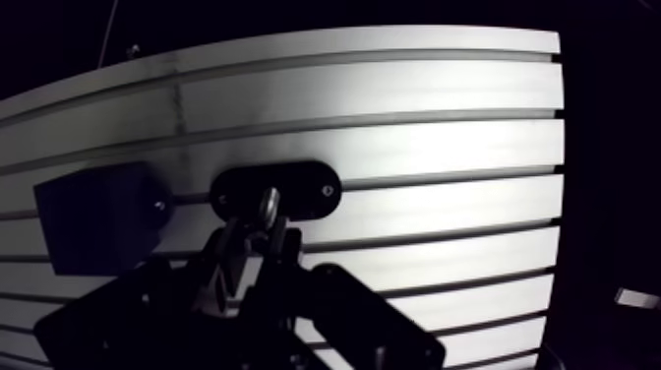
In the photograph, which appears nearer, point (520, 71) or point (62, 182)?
point (62, 182)

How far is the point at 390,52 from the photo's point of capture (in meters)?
0.28

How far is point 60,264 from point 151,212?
0.09 meters

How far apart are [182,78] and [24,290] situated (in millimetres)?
318

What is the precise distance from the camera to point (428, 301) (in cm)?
32.2

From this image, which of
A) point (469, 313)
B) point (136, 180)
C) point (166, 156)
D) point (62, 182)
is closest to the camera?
point (62, 182)

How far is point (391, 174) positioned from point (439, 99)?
0.07 metres

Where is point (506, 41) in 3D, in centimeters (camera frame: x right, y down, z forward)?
(14.9, -12.7, 26.9)

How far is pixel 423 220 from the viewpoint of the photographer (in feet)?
1.00

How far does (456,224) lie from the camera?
0.30 m

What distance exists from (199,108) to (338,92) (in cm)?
11.1

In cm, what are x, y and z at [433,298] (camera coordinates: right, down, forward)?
(9.6, 9.3, 32.2)

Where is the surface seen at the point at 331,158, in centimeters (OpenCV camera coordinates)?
(0.4, -2.8, 29.2)

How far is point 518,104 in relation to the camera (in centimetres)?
28.1

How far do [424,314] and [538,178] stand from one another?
0.16 m

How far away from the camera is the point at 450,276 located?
316 mm

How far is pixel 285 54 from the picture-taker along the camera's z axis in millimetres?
273

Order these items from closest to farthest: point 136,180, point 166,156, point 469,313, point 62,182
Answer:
point 62,182 → point 136,180 → point 166,156 → point 469,313

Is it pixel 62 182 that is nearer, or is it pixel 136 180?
pixel 62 182

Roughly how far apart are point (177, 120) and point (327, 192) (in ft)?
0.44

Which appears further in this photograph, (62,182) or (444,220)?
(444,220)

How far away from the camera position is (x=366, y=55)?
28.0cm

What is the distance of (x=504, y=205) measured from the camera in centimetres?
30.1
